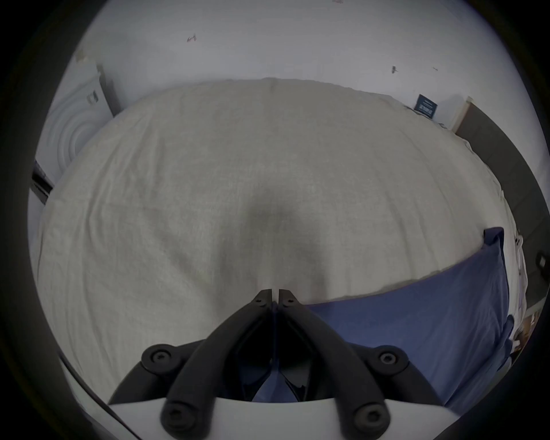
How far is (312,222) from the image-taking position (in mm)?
145

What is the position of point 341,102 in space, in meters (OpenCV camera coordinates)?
(0.175, -0.312, 0.334)

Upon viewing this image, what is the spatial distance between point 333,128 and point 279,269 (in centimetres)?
24.7

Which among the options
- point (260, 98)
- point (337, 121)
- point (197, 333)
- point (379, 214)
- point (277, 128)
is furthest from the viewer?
point (260, 98)

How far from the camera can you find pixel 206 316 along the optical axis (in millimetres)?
104

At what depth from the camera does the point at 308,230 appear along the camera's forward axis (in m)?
0.141

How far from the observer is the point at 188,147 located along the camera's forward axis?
0.202 metres

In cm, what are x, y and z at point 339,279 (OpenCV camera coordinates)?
(5.2, 4.8, 12.0)

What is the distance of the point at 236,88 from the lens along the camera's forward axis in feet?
1.262

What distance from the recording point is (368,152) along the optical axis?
0.680ft

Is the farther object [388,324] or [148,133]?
[148,133]

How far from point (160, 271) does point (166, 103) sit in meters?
0.547

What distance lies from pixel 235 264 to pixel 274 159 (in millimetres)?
129

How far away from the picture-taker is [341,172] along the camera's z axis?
17.9 cm

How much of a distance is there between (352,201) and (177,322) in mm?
199

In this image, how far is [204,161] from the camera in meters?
0.184

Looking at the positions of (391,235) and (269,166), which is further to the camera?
(269,166)

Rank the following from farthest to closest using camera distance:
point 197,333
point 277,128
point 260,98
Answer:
point 260,98 > point 277,128 > point 197,333

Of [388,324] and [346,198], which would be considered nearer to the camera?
[388,324]

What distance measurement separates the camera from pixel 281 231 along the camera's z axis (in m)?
0.140

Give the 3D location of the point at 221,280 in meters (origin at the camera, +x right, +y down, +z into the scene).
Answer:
(-0.043, 0.048, 0.119)

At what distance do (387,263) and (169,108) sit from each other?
0.576m

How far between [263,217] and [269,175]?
53 mm
